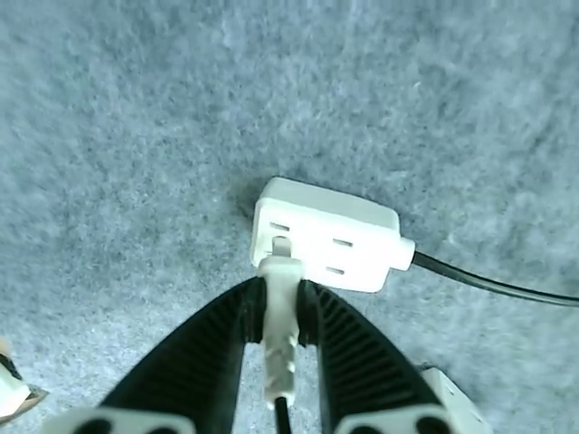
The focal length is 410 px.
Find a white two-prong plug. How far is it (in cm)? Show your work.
Pixel: (280, 326)
Edges: (280, 237), (280, 397)
Apparent span = 397 − 237 = 160 px
Real span ≈ 5.0 cm
Depth = focal length × real span / apparent span = 410 × 5.0 / 160 = 12.8 cm
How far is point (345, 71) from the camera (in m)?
0.132
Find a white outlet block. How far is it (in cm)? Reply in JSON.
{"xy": [331, 238], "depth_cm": 13.7}
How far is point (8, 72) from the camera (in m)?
0.143
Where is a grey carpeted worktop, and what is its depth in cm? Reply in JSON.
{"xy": [136, 108], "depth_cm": 14.4}
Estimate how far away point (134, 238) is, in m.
0.167
